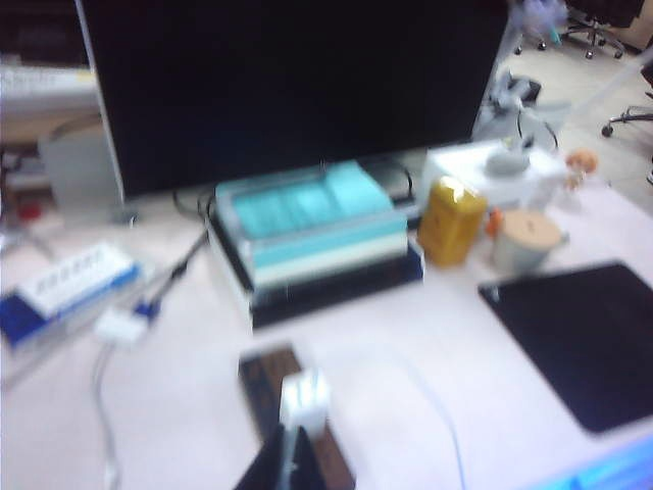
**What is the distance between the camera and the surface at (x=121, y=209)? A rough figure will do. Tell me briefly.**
About 776 mm from the camera.

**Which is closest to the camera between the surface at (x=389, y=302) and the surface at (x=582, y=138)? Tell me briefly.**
The surface at (x=389, y=302) is nearer the lens.

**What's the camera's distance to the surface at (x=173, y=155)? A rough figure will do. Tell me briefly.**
Roughly 533 mm.

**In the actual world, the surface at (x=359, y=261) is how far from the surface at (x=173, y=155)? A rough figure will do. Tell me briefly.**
About 309 mm apart.

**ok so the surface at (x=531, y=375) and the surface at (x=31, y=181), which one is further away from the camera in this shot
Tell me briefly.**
I think the surface at (x=31, y=181).

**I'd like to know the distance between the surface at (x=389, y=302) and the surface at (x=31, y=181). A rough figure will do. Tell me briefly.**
About 608 mm apart.

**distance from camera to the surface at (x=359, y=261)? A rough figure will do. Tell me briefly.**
The camera is 705 mm from the surface at (x=359, y=261).

